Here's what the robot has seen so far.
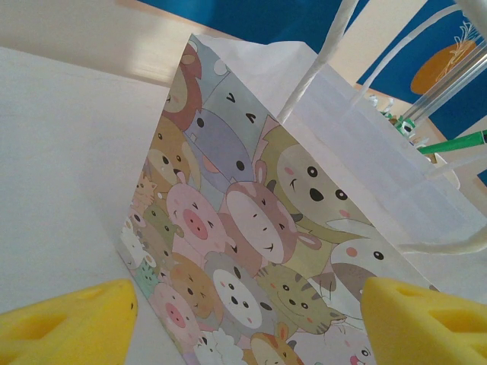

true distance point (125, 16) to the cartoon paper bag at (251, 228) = 446 millimetres.
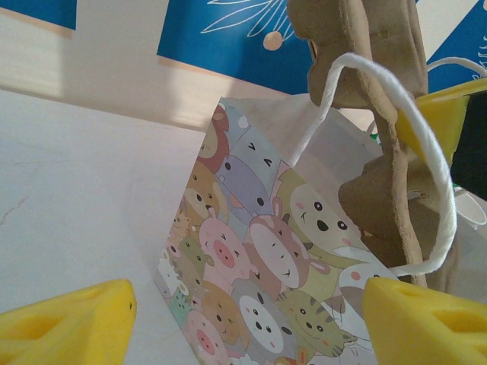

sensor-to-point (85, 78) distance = 517 millimetres.
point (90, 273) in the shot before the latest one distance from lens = 312 millimetres.
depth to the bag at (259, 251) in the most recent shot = 215 millimetres.
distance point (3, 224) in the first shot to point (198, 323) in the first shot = 223 millimetres.
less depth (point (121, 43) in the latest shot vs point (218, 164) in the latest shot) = Point (218, 164) in the latest shot.
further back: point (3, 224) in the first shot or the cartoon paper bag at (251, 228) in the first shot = Point (3, 224) in the first shot.
